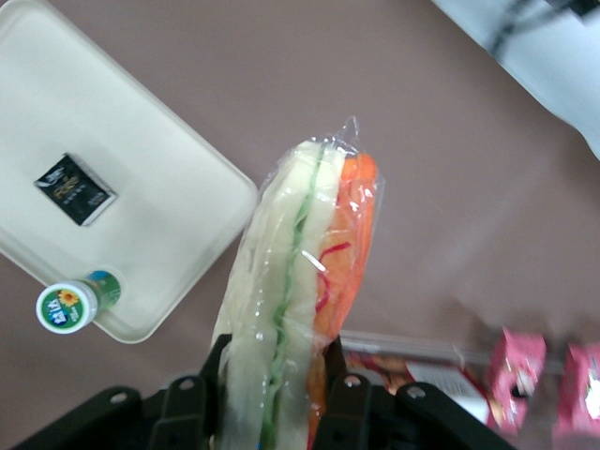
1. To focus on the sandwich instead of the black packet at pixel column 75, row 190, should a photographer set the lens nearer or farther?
Nearer.
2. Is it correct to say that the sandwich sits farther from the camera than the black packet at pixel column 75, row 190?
No.
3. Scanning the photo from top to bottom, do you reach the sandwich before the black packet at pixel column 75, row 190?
No.
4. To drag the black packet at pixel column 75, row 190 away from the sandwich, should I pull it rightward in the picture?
No.
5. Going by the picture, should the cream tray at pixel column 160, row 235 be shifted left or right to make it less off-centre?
Right.
